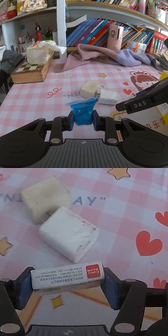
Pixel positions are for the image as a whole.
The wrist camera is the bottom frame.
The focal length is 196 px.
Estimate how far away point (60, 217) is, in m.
0.216
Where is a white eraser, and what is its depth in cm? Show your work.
Pixel: (67, 278)
Endpoints: (66, 265), (69, 291)
Size in the image = sqrt((69 - 66)**2 + (291 - 265)**2) = 26 px
True size ~ 1.8 cm
Distance = focal length * true size / size in the image = 196 * 1.8 / 26 = 13.6 cm
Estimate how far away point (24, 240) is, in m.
0.234
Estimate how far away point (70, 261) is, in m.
0.214
